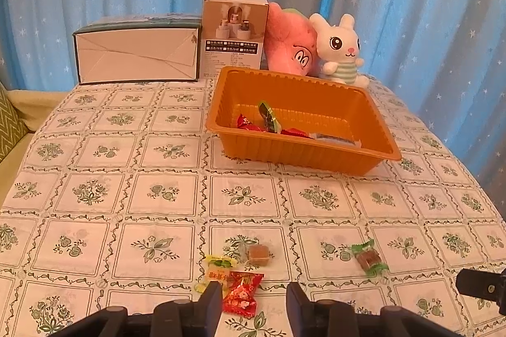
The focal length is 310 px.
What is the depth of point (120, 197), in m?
0.361
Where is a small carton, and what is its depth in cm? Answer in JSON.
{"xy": [234, 35], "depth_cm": 56.4}
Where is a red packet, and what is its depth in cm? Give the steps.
Position in the image: (242, 294)
Edges: (237, 315), (246, 271)
Apparent size = √((246 − 237)² + (315 − 271)²) = 45 px
Real size ≈ 4.3 cm
Distance = focal length × real size ÷ apparent size = 310 × 4.3 ÷ 45 = 29.6 cm
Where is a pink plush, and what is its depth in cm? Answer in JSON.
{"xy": [290, 49], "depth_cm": 60.6}
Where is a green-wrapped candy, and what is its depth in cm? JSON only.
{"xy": [369, 260], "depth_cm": 32.7}
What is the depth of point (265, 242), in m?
0.344
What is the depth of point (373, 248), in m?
0.337
